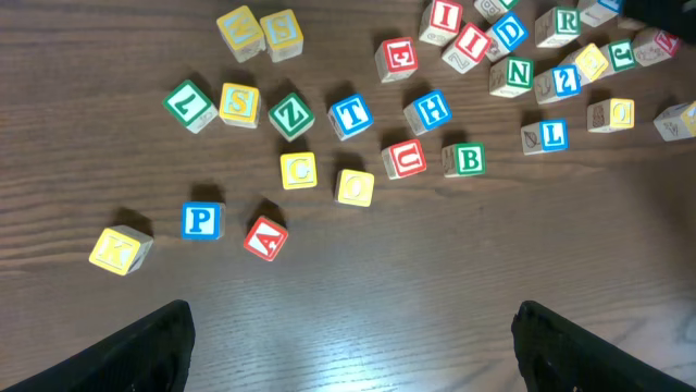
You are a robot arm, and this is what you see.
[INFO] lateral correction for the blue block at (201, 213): Left
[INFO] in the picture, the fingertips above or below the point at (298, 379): Above
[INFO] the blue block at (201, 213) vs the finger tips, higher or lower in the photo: Higher
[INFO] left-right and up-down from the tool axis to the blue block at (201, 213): Left by 13 centimetres; down by 7 centimetres
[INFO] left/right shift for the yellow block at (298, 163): Left by 5 centimetres
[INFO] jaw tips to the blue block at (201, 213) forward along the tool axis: 19 centimetres
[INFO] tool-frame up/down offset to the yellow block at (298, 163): Down by 4 centimetres
